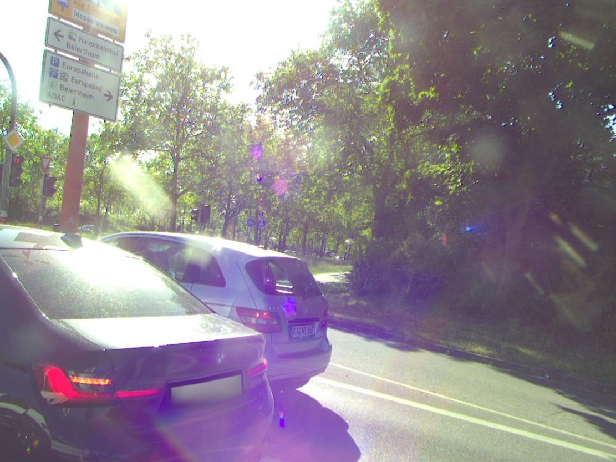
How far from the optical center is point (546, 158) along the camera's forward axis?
40.7 feet

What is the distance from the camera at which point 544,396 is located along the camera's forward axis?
8505 millimetres

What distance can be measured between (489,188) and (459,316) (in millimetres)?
3408

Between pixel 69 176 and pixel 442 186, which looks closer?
pixel 442 186

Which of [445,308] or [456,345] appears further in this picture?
[445,308]

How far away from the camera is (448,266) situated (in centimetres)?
1632

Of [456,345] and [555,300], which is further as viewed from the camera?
[555,300]

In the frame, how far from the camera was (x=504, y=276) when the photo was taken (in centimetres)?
1420

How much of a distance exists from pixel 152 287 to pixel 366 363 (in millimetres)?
6247

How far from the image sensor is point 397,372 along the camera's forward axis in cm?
862

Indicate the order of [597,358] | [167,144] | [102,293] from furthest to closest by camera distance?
1. [167,144]
2. [597,358]
3. [102,293]

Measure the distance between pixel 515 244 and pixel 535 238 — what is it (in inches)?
124

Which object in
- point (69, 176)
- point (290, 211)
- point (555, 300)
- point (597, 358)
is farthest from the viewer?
point (69, 176)

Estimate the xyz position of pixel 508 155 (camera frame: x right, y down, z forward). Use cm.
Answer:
(432, -157, 1234)

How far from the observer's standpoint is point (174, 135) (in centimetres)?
3755

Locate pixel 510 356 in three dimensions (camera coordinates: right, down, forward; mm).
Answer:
(3920, 2361, 10934)

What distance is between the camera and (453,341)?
12.0 meters

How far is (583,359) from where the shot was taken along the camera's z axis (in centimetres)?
1154

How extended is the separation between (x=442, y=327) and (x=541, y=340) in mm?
2225

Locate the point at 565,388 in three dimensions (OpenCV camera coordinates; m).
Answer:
(4.32, 2.56, 9.51)

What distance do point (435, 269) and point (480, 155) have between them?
165 inches

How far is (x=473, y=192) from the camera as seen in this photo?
518 inches

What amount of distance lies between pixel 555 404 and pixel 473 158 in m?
6.40
